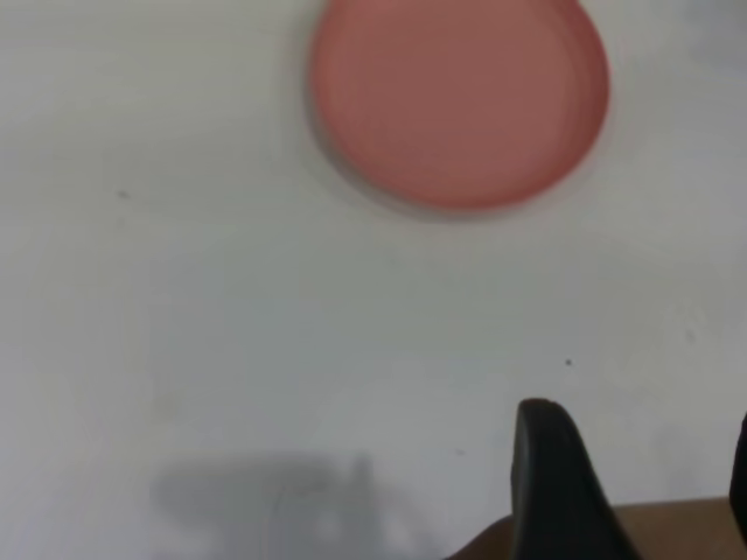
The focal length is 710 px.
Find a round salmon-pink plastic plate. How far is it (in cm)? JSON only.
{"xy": [458, 98], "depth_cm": 49.6}
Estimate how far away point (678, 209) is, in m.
0.489
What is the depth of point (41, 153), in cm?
45.7
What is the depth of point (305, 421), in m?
0.433
